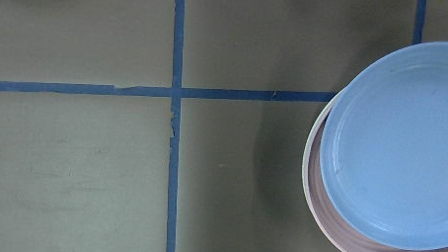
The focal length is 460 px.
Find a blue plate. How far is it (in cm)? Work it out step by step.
Pixel: (408, 141)
Edges: (407, 47), (407, 248)
Size in the image = 248 − 47 = 201 px
Actual size ≈ 19.9 cm
Depth = focal length × actual size / size in the image = 460 × 19.9 / 201 = 45.5 cm
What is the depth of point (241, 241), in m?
0.51
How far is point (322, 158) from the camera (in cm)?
45.6
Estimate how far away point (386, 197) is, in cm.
47.8
